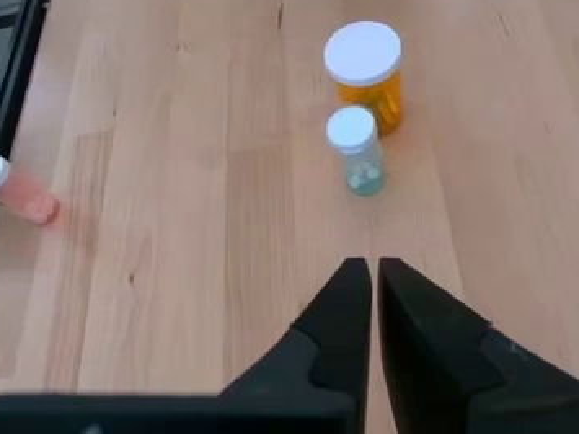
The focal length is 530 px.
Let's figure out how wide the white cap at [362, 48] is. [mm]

44 mm

